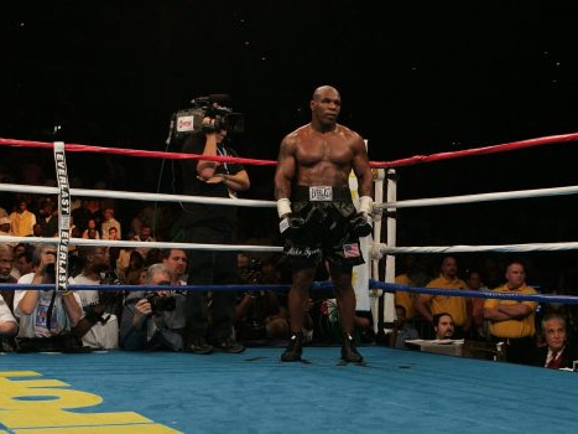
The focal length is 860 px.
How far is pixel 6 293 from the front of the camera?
4175mm

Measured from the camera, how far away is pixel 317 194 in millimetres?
3420

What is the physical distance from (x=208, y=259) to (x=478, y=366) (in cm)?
128

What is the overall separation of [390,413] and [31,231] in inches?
251

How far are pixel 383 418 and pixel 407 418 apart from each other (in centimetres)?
6

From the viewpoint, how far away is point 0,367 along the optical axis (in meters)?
3.01

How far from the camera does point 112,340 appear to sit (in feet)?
12.9

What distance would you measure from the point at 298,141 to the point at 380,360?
951 mm

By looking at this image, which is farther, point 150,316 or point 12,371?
point 150,316

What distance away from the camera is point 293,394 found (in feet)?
7.89

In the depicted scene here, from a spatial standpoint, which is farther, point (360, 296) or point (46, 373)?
point (360, 296)

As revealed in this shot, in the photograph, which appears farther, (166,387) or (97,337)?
(97,337)

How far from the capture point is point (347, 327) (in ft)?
11.3

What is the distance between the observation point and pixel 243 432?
1.80 m

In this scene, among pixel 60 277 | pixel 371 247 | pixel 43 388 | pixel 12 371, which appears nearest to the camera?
pixel 43 388

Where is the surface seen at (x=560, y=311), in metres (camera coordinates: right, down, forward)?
(1.98, 0.69, 6.22)

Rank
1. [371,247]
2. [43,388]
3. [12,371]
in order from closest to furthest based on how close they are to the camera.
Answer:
[43,388] → [12,371] → [371,247]

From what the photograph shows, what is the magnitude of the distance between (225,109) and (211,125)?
0.33 feet

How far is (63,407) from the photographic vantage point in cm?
209

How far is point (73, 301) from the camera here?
384 cm

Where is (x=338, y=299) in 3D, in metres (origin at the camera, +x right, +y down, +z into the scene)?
(0.20, 0.34, 3.50)

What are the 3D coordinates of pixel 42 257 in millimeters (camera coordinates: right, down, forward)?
(-1069, 175, 3778)

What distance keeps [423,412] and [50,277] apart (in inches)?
82.3
